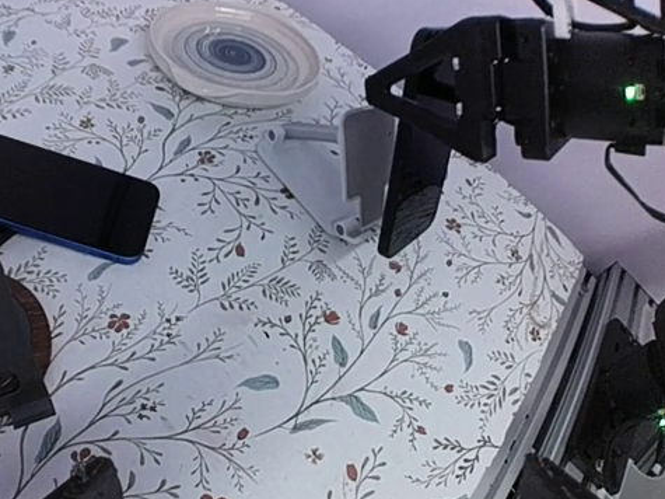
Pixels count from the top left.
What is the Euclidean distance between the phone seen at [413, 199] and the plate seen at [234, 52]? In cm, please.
28.1 cm

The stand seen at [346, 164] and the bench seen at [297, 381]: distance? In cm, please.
15.1 cm or so.

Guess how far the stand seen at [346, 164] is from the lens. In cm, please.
Looks like 33.2 cm.

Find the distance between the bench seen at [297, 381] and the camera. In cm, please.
It's about 29.2 cm away.

